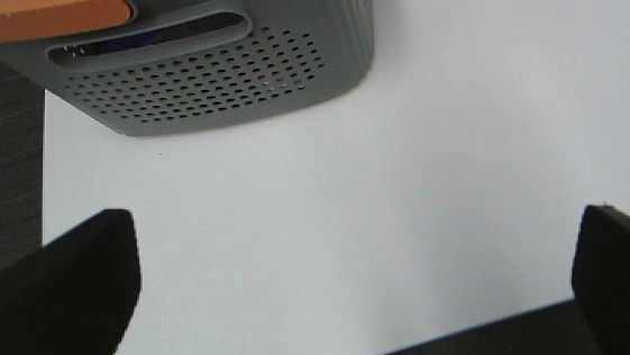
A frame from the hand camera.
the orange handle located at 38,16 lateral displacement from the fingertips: 15.7 centimetres left
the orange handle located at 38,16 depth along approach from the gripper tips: 17.8 centimetres
